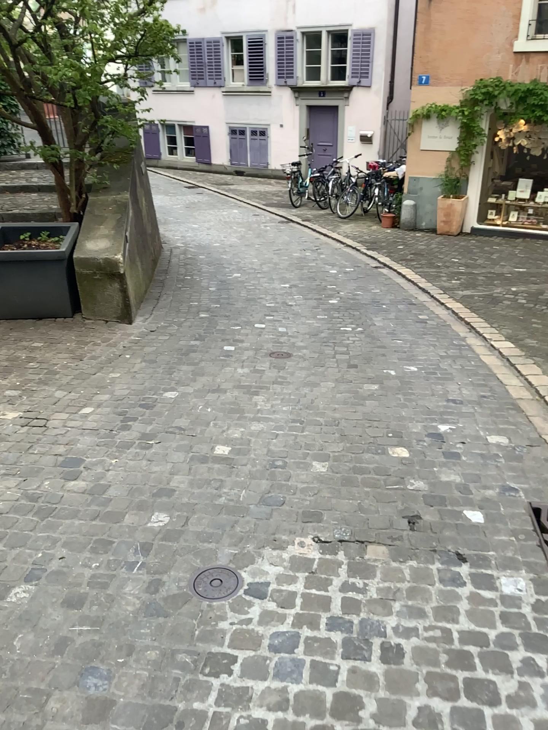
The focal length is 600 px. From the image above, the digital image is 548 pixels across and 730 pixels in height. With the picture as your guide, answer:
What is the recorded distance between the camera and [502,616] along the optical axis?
1.98 m

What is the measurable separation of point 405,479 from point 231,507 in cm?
84

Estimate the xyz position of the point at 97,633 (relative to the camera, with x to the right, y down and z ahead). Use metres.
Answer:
(-0.56, 0.88, 1.93)

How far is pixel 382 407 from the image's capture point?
3650mm

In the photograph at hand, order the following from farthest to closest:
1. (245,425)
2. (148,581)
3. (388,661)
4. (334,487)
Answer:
(245,425) → (334,487) → (148,581) → (388,661)

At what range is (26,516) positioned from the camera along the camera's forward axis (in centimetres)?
254

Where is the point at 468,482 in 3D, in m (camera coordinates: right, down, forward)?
(0.91, 0.58, 2.81)

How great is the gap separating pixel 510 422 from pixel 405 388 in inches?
28.6

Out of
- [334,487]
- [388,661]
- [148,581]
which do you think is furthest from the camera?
[334,487]

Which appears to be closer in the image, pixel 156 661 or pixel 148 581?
pixel 156 661

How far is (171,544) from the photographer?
2.36m

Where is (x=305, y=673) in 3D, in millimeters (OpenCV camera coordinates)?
(96, 934, 1780)

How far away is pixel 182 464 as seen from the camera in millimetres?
2959

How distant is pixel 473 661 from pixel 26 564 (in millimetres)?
1594

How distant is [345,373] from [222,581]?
228 centimetres

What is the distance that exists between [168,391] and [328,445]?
1.20 meters

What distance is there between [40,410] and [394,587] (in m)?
2.36

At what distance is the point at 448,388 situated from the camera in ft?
13.0

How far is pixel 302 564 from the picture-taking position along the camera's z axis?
2.24 metres

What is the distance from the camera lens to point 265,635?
6.28ft

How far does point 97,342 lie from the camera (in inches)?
190

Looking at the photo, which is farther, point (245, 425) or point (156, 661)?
point (245, 425)
